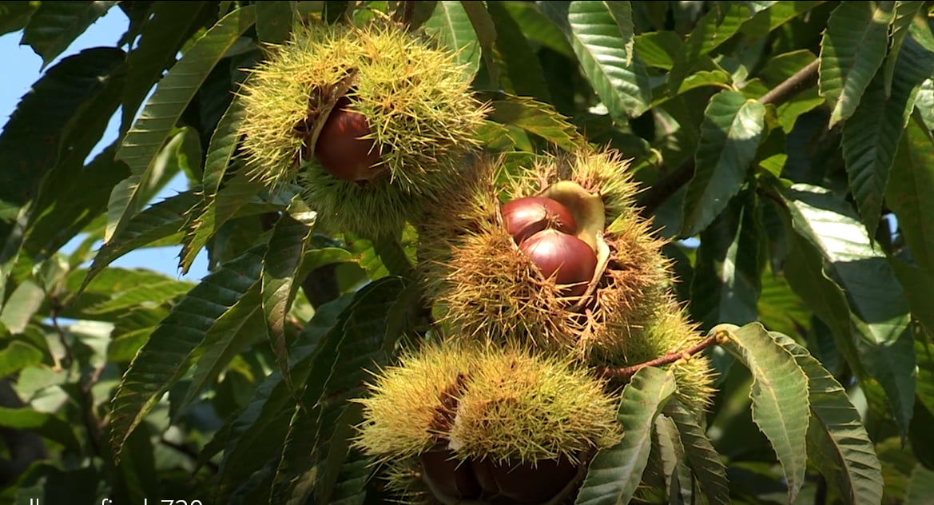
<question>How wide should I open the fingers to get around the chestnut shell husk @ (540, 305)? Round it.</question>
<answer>Around 7 cm across.</answer>
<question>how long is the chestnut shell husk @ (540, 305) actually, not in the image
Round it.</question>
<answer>I make the chestnut shell husk @ (540, 305) about 10 cm.</answer>
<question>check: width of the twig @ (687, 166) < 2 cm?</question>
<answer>Yep</answer>
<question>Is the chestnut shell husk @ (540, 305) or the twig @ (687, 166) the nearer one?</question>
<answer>The chestnut shell husk is in front.</answer>
